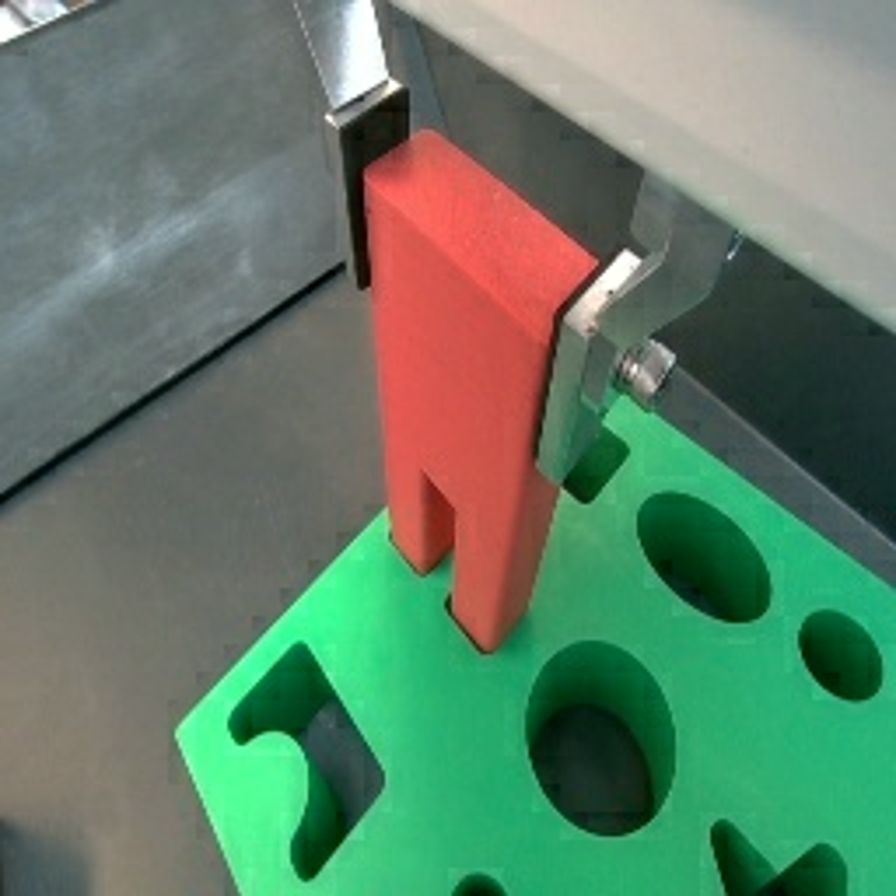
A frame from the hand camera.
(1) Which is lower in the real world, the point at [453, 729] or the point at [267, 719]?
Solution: point at [267, 719]
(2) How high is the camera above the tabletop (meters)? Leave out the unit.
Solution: 0.258
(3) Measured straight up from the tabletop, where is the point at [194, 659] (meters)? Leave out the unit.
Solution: 0.000
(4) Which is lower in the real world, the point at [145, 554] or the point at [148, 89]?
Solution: point at [145, 554]
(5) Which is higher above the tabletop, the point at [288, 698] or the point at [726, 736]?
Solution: point at [726, 736]
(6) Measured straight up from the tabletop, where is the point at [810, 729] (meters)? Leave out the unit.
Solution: 0.050
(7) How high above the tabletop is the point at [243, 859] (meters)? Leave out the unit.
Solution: 0.050
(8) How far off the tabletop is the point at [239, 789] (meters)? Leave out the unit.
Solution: 0.050
